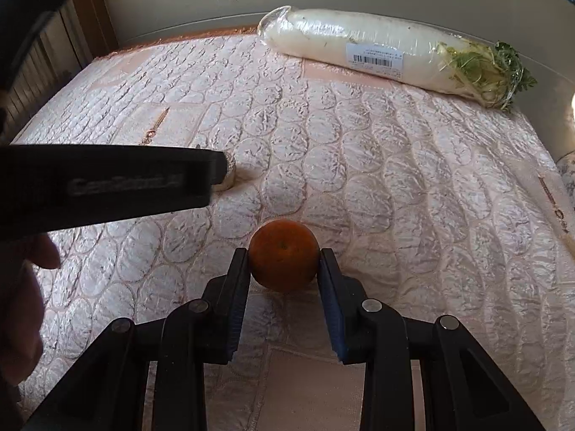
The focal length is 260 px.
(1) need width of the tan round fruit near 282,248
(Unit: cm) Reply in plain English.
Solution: The tan round fruit near 282,248 has a width of 3.1 cm.
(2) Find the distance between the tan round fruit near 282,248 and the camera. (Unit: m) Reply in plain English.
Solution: From the lens, the tan round fruit near 282,248 is about 0.109 m away.
